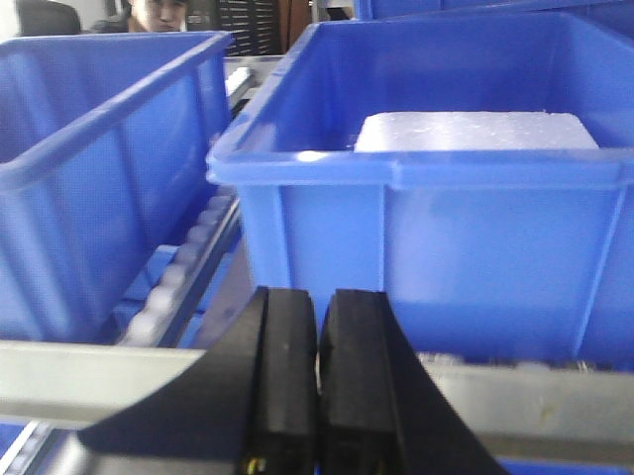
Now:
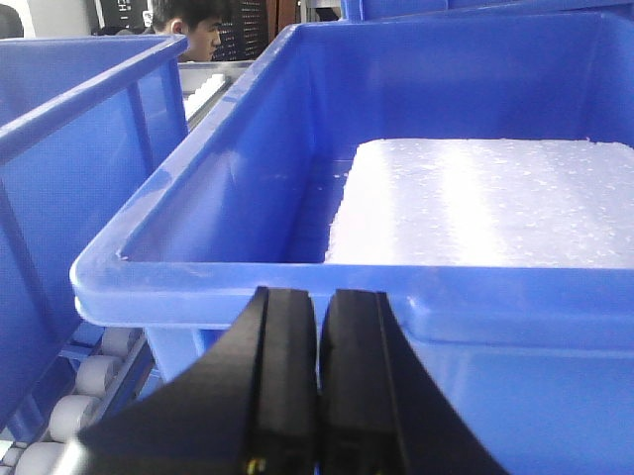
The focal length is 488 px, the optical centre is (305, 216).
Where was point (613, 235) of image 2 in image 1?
hidden
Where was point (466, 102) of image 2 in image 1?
[454, 85]
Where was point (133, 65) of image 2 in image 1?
[196, 54]
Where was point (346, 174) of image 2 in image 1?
[355, 143]
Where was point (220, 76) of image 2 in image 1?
[245, 69]
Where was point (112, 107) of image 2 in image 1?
[182, 85]
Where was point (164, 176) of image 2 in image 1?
[246, 116]
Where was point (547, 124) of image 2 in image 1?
[520, 103]
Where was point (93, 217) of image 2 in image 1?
[170, 165]
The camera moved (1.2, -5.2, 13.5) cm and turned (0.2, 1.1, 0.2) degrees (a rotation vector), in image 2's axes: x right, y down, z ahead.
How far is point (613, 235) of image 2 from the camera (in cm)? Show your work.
Same point in image 1: hidden, so can't triangulate
Depth by eye: about 30.2 cm
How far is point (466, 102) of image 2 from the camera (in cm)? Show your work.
Same point in image 1: (454, 85)
Lens distortion: small
With the camera's turn undone = (454, 85) rotated by (-0.2, -1.1, -0.2) degrees = (443, 87)
Shift in x = 443 - 466 = -23 px
Pixels from centre = 443 - 305 = 138 px
Depth = (focal length * move right - pixels from centre * move ahead) / shift = (488 * 1.2 - 138 * 13.5) / (-23) = (585.6 - 1863) / (-23) = -1277.4 / (-23) = 55.5 cm
